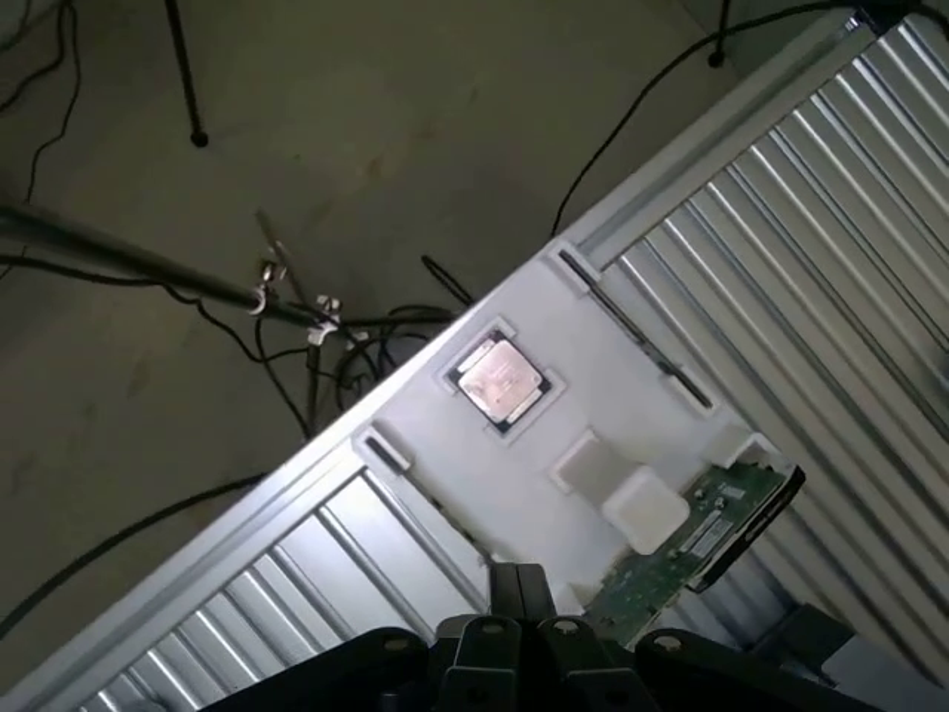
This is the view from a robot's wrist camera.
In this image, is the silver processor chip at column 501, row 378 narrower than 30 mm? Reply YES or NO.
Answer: NO.
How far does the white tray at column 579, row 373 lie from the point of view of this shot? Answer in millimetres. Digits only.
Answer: 382
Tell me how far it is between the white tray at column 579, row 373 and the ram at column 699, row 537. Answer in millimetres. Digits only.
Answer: 122
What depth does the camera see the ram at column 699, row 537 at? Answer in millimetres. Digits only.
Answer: 325
